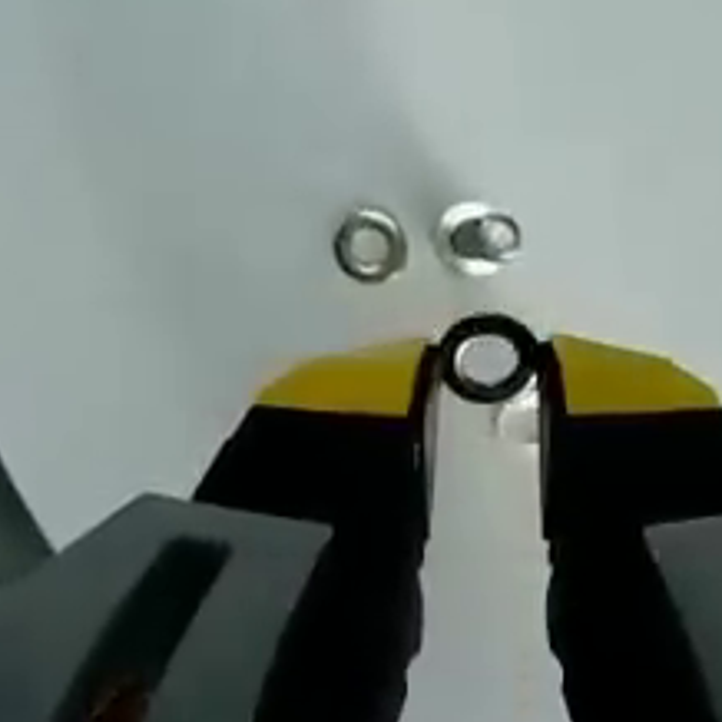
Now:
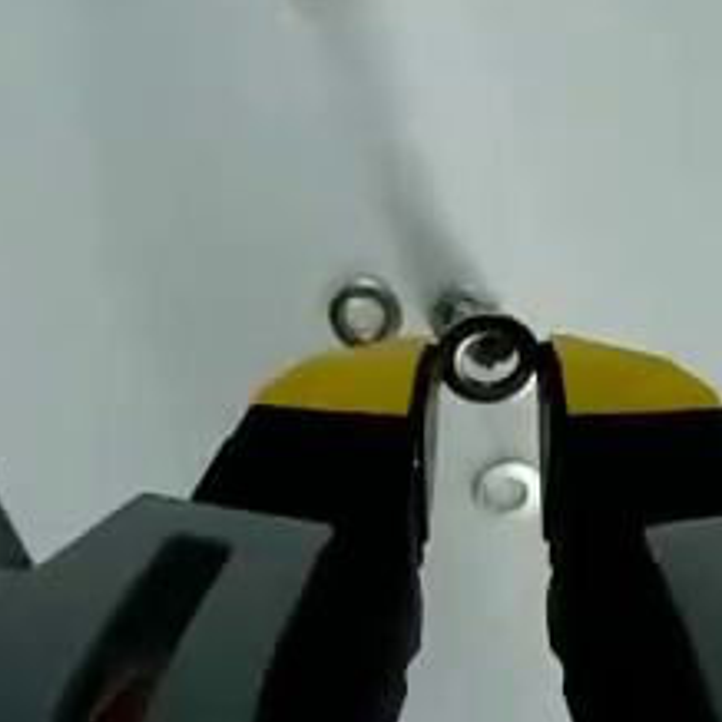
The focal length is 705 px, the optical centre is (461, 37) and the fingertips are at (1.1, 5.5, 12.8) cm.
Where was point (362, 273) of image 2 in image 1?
[365, 204]
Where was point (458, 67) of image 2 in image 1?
out of view
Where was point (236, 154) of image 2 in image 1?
[230, 96]
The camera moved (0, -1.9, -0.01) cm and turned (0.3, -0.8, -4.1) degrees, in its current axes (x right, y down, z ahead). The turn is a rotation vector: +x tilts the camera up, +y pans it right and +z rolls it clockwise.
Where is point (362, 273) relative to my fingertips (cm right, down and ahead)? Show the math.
Same point in image 1: (365, 204)
Lens distortion: too large to triangulate
Estimated depth ≈ 17.9 cm
Right of the camera ≈ -2.6 cm
Down from the camera ≈ 6.3 cm
Offset = (right, down, depth) − fingertips = (-2.6, 6.3, 17.9) − (1.1, 5.5, 12.8) = (-3.7, 0.8, 5.1) cm
Between the fingers? no
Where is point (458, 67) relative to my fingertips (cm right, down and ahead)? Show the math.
Same point in image 1: out of view, so can't triangulate
Estimated depth ≈ 19.7 cm
Right of the camera = (x − centre x) × depth / focal length = (458 − 461) × 19.7 / 705 = -0.1 cm
Down from the camera = (y − centre y) × depth / focal length = (67 − 37) × 19.7 / 705 = 0.8 cm
Offset = (right, down, depth) − fingertips = (-0.1, 0.8, 19.7) − (1.1, 5.5, 12.8) = (-1.2, -4.7, 6.9) cm
Between the fingers? no
